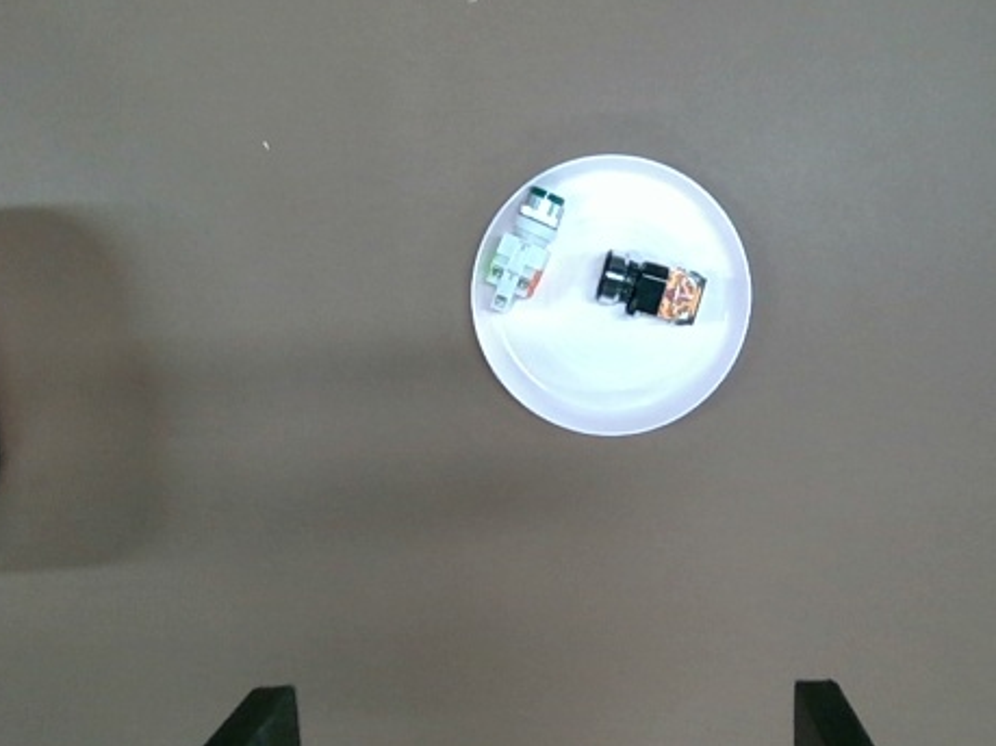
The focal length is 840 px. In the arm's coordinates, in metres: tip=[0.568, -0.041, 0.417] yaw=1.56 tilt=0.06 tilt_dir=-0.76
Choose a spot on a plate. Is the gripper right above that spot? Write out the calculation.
Plate: at (589, 367)
Spot straight below the gripper: (603, 383)
Offset right in the image ≈ -0.010 m
Offset up in the image ≈ 0.012 m
Image right, in the arm's axes = (cos(yaw), sin(yaw)) = (cos(1.56), sin(1.56)) = (0.011, 1.000)
Image up, in the arm's axes = (-sin(yaw), cos(yaw)) = (-1.000, 0.011)
Move = offset right * image right + offset up * image up = -0.010 * (0.011, 1.000) + 0.012 * (-1.000, 0.011) = (-0.012, -0.010) m
Target = tip + move = (0.568, -0.041) + (-0.012, -0.010) = (0.556, -0.051) m
Distance to move = sqrt((-0.012)^2 + (-0.010)^2) = 0.016 m
Lined up (within 0.02 m)? 0.016 < 0.02, so yes
